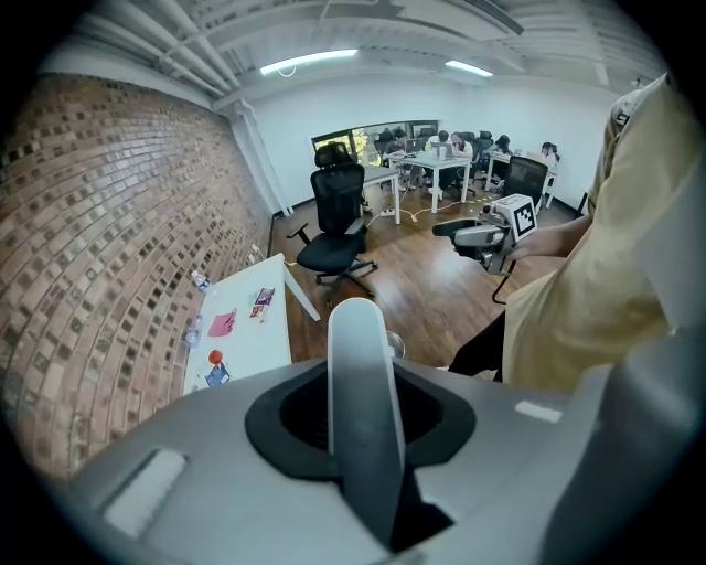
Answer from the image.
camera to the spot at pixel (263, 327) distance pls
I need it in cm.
63.9 centimetres

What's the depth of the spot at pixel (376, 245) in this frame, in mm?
2090 millimetres

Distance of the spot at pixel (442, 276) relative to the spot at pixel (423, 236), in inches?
27.7 inches

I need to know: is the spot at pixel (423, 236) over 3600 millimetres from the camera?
No

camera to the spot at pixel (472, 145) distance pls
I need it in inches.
82.1 inches

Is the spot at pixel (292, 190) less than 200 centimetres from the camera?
No

